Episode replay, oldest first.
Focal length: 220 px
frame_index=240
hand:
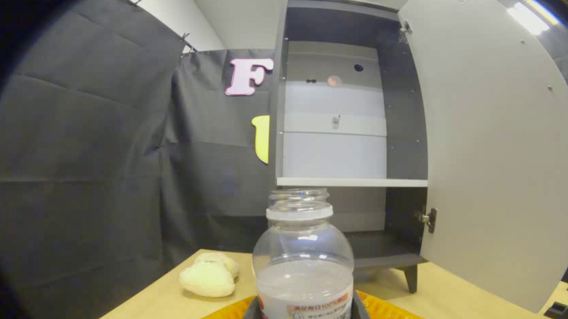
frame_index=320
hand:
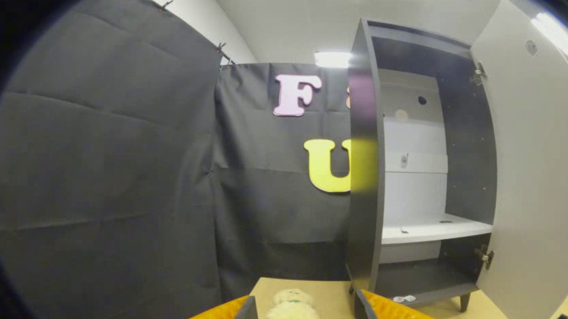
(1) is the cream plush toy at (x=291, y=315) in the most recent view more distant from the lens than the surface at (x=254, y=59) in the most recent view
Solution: No.
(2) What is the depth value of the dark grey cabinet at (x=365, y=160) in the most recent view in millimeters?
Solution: I'd estimate 524mm.
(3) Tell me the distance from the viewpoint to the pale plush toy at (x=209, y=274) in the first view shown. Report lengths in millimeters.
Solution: Maybe 449mm.
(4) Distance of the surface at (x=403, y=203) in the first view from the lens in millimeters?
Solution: It's about 545mm away.
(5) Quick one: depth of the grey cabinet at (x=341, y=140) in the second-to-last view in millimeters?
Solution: It's about 727mm away.
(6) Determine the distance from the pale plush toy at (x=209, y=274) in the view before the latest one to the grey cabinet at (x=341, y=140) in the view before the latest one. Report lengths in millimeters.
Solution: Best guess: 623mm.
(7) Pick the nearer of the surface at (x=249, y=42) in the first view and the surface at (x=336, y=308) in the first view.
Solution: Pretty sure it's the surface at (x=336, y=308) in the first view.
